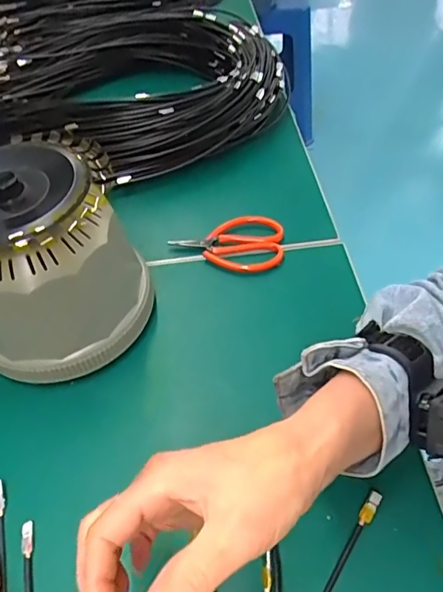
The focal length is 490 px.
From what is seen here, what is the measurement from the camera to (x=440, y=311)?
337 mm

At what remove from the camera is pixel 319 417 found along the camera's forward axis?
0.256m

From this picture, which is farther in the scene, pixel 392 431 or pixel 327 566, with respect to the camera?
pixel 327 566

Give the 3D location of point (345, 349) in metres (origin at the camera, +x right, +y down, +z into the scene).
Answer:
(0.080, 0.034, 0.312)

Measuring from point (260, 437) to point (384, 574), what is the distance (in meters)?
0.154

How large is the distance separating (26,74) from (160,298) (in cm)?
47.7

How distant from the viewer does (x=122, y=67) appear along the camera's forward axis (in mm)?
767

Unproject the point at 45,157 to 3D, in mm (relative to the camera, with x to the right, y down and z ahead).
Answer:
(-136, -107, 376)

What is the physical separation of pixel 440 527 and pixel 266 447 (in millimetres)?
167

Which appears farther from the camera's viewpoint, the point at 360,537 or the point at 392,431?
the point at 360,537

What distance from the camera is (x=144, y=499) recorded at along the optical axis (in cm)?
22.0

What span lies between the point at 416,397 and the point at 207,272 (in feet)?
0.810

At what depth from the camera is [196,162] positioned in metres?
0.610

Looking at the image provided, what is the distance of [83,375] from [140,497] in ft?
0.664

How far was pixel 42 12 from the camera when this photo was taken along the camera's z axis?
852 millimetres

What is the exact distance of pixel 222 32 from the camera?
68.5cm

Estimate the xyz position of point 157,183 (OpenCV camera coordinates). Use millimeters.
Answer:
(-78, -135, 590)

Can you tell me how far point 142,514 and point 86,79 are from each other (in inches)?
27.50

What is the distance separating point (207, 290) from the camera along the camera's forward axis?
478mm

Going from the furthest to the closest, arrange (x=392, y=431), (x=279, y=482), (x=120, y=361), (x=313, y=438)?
(x=120, y=361)
(x=392, y=431)
(x=313, y=438)
(x=279, y=482)

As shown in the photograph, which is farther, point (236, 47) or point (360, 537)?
point (236, 47)

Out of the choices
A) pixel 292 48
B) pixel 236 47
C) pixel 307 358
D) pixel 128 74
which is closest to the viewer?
pixel 307 358

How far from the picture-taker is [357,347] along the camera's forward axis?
0.313 m
